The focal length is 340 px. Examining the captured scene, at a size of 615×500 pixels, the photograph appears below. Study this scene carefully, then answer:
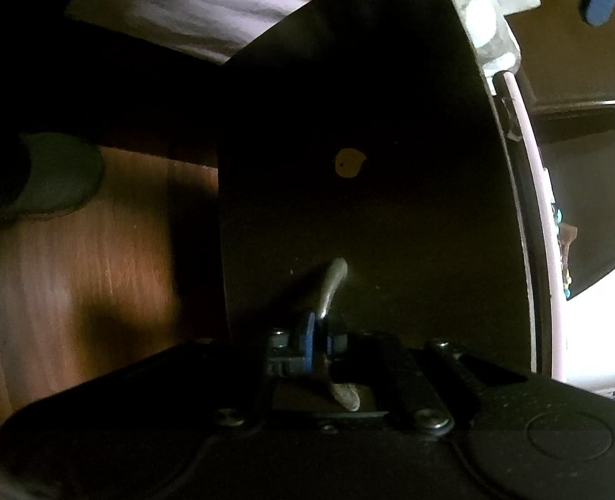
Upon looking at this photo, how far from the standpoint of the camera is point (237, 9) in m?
0.221

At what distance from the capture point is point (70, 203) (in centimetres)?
31.5

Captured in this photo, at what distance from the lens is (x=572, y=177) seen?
52.7cm

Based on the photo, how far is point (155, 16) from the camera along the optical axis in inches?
8.01

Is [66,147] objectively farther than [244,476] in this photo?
Yes

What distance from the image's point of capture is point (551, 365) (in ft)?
0.861

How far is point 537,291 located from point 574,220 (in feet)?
1.315

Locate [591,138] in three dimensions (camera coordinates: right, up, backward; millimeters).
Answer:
(576, 227, -488)

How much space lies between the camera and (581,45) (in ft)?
1.241

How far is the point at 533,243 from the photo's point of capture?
290mm

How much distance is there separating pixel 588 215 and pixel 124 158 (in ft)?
2.665

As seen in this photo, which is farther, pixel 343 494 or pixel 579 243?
pixel 579 243

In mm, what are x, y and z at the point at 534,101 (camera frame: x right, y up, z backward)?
(365, 242, -427)

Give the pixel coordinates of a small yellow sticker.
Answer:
[350, 163]

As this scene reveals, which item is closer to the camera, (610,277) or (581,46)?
(581,46)

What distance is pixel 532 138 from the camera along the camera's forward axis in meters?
0.288

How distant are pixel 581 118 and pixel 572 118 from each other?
22mm

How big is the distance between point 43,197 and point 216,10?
256 mm
